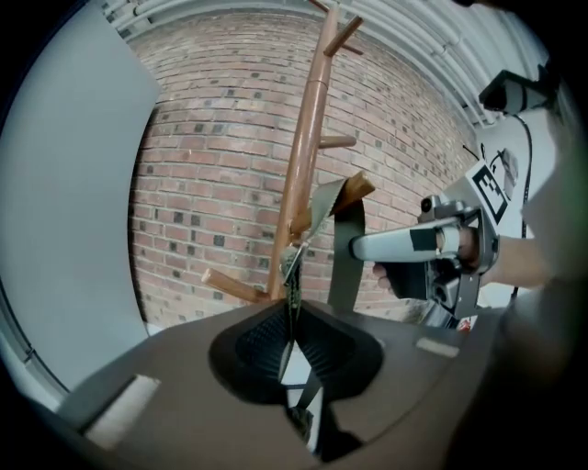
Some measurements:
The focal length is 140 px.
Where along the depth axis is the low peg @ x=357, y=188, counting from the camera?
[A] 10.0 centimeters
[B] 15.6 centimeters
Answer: A
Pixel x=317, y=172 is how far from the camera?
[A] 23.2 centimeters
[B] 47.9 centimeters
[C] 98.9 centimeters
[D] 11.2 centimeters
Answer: B
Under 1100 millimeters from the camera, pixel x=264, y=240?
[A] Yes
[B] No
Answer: A
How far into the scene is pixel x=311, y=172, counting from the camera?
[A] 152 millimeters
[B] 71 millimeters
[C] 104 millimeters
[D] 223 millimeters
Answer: A
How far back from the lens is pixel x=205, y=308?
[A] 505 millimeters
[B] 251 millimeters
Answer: A
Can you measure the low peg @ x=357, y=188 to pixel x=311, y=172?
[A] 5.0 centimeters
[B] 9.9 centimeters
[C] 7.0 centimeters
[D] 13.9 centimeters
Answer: C
